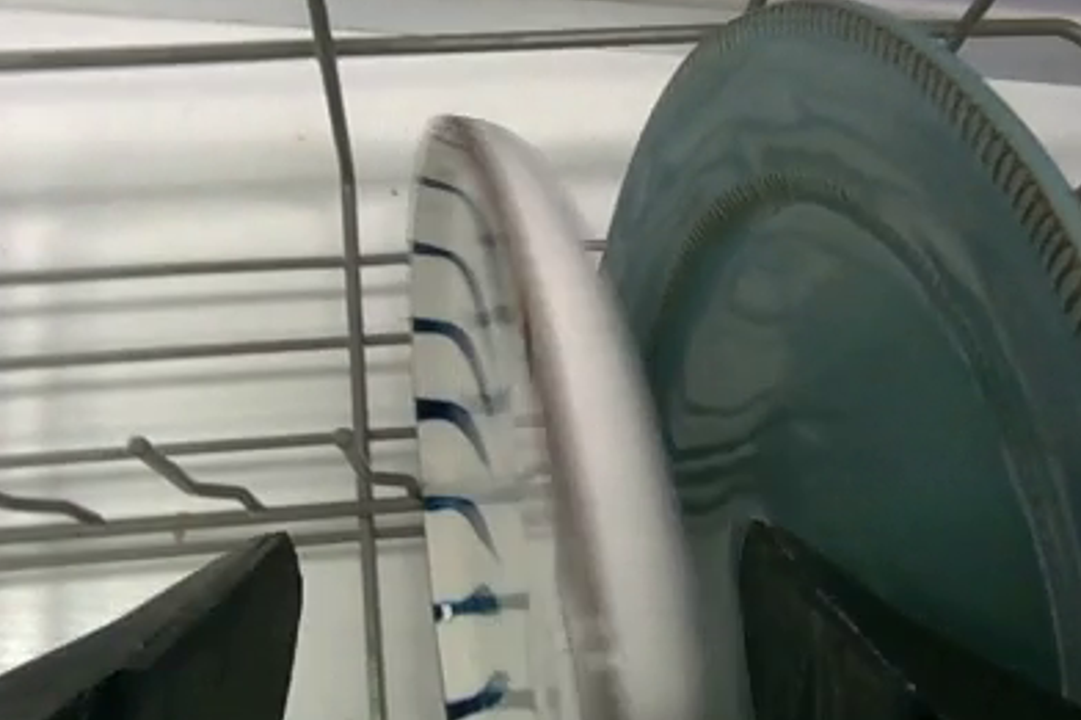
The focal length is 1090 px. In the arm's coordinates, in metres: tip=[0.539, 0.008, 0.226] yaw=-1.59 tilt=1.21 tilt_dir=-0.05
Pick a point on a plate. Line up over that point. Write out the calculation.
Plate: at (897, 351)
Where the gripper would land: (482, 684)
Offset right in the picture ≈ 0.053 m
Offset up in the picture ≈ 0.028 m
Picture right, in the arm's axes = (cos(yaw), sin(yaw)) = (cos(-1.59), sin(-1.59)) = (-0.019, -1.000)
Picture up, in the arm's axes = (-sin(yaw), cos(yaw)) = (1.000, -0.019)
Move = offset right · picture right + offset up · picture up = 0.053 · (-0.019, -1.000) + 0.028 · (1.000, -0.019) = (0.027, -0.054) m
Target = tip + move = (0.539, 0.008) + (0.027, -0.054) = (0.566, -0.046) m
Distance to move = √(0.027² + (-0.054)²) = 0.060 m
Already lined up (within 0.02 m)? 0.060 ≥ 0.02, so no
